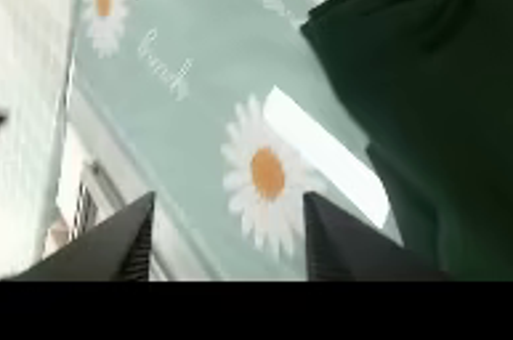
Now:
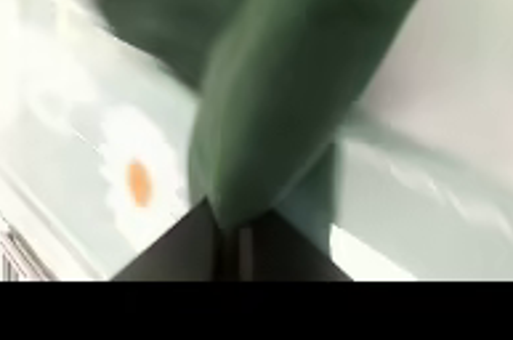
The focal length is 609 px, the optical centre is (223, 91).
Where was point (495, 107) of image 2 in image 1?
out of view
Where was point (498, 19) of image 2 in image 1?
out of view
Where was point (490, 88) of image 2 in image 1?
out of view
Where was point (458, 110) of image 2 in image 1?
out of view
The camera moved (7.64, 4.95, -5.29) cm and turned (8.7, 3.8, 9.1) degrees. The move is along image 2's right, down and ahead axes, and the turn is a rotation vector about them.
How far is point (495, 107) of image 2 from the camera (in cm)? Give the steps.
Same point in image 1: out of view, so can't triangulate
Depth by eye ≈ 26.2 cm
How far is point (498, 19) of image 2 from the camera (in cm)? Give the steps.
Same point in image 1: out of view, so can't triangulate
Depth by eye ≈ 25.3 cm
